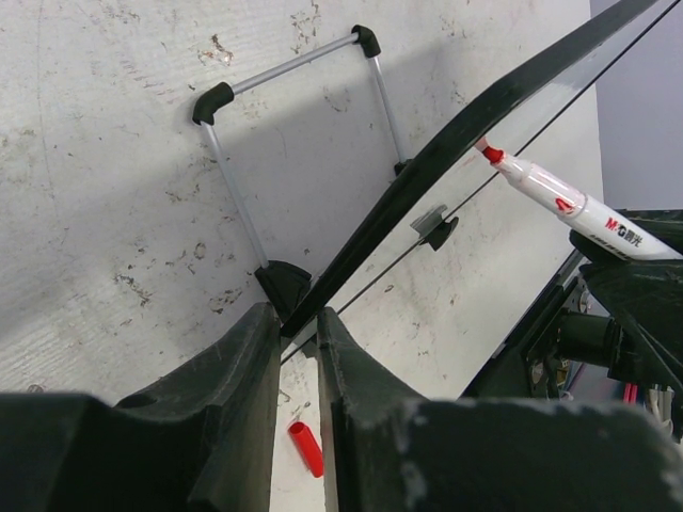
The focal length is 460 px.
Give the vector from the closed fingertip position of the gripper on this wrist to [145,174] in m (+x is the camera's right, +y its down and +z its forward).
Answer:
(-0.080, -0.058, 0.069)

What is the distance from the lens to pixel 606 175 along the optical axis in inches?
31.06

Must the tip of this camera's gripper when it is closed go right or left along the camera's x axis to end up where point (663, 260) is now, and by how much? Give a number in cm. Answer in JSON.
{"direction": "right", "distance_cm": 10.9}

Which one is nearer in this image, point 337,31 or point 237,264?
point 237,264

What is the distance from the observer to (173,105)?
0.23 metres

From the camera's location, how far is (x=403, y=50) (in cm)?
35.2

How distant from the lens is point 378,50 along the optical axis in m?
0.32

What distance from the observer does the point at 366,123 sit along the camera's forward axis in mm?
329

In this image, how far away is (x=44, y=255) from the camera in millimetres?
188

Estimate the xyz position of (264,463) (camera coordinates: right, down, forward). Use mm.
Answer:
(-19, 51, 111)

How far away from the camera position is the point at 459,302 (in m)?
0.44

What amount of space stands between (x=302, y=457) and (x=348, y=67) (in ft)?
0.86

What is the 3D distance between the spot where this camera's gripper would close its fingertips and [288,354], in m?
0.15

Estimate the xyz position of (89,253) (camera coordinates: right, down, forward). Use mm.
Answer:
(-115, -1, 201)

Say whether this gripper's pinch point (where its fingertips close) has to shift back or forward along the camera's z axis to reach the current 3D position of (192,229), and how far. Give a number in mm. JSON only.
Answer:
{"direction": "forward", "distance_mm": 89}

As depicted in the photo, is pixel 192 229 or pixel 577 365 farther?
pixel 577 365

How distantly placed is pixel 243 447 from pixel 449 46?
394 mm

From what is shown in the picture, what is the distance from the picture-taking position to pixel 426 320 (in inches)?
15.90

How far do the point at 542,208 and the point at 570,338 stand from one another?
16.7 centimetres

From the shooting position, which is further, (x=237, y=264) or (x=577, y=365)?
(x=577, y=365)

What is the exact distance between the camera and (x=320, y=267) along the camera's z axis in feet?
1.01

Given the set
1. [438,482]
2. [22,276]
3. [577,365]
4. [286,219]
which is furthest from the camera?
[577,365]

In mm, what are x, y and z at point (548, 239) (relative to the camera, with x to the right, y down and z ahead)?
(254, -20, 586)

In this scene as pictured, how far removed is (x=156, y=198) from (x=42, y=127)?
0.187 ft

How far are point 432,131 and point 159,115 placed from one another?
0.24m

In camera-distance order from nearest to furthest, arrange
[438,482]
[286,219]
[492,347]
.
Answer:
[438,482] < [286,219] < [492,347]

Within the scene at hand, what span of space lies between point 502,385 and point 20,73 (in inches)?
19.85
